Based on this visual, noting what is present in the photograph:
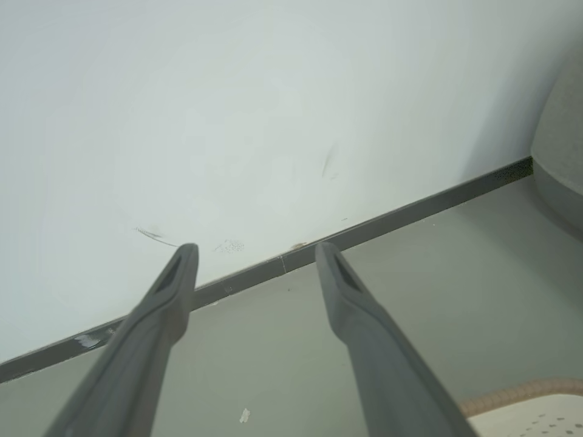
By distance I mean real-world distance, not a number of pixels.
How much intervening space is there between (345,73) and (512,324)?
0.37 meters

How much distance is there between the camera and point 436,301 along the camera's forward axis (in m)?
0.43

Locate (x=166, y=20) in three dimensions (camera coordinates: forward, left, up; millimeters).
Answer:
(241, 109, 173)

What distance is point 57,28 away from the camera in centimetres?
21.5

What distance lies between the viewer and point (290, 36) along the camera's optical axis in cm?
28.4

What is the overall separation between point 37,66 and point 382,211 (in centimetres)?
47.2

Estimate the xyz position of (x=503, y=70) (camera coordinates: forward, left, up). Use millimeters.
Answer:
(395, -278, 194)

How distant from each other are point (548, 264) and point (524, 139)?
0.669 ft

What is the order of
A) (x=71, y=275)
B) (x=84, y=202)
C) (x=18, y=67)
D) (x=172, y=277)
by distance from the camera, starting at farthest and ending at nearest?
(x=71, y=275)
(x=84, y=202)
(x=18, y=67)
(x=172, y=277)

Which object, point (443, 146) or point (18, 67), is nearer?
point (18, 67)

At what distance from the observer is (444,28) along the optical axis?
332 millimetres

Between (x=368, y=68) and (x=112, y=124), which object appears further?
(x=368, y=68)

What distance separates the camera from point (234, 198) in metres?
0.38

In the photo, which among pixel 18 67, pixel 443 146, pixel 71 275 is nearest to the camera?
pixel 18 67

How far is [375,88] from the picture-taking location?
0.35 meters

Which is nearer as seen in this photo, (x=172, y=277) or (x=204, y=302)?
(x=172, y=277)

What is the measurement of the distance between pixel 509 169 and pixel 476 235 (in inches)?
5.71

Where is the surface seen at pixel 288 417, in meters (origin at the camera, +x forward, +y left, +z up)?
(0.355, 0.004, -0.240)

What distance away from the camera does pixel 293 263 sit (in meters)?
0.49

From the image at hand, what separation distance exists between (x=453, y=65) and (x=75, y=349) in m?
0.69

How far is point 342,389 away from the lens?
0.37 metres

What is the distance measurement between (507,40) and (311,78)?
26.0 cm

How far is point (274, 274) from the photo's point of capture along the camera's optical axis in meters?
0.49
